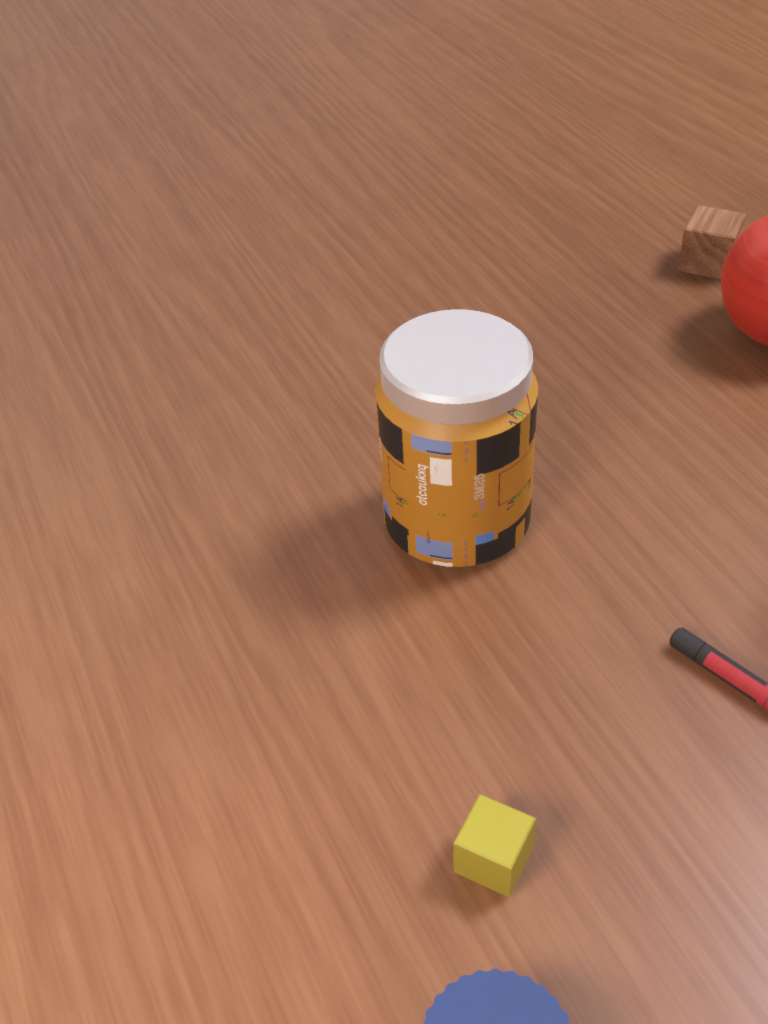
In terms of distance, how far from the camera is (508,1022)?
356 mm

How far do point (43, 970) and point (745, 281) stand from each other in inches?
18.69

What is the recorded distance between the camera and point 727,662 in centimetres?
47.8

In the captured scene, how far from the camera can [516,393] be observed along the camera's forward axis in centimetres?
47.4

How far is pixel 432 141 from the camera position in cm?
84.1

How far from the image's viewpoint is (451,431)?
47.5cm

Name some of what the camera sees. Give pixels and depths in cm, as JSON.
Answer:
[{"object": "cube", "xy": [709, 240], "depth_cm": 68.0}]

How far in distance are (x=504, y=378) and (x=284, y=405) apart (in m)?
0.19

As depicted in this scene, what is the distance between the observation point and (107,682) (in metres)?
0.50

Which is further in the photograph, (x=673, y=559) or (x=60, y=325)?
(x=60, y=325)

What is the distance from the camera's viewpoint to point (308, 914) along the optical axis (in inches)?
16.47

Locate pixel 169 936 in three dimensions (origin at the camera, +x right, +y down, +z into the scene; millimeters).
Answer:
(-79, 156, 415)

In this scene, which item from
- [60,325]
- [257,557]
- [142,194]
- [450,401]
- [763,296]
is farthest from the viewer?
[142,194]

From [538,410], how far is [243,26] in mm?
588

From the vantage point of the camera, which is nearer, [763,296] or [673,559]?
[673,559]

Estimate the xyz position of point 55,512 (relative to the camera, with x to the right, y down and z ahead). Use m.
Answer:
(-0.168, 0.000, 0.578)

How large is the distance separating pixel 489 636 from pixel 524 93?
54.7 centimetres

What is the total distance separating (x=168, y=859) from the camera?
0.44m
